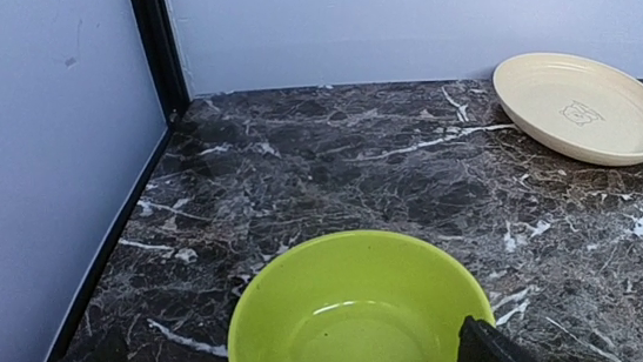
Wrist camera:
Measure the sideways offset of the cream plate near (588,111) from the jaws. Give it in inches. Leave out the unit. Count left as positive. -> -12.1
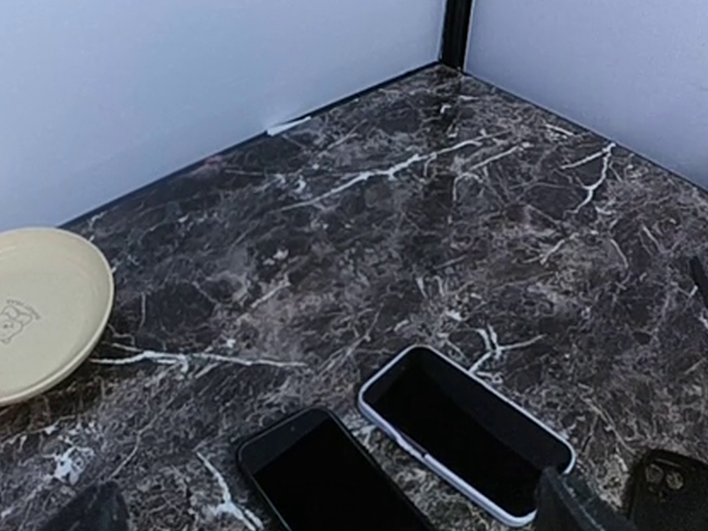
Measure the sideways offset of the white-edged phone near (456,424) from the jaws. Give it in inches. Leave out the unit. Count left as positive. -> -3.5
